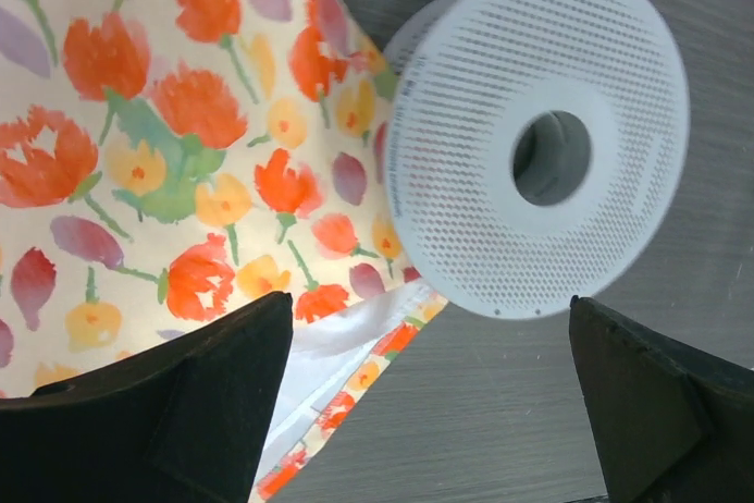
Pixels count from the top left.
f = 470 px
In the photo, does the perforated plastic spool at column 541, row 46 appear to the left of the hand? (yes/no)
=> No.
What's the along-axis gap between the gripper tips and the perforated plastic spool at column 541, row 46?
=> Approximately 5.9 in.
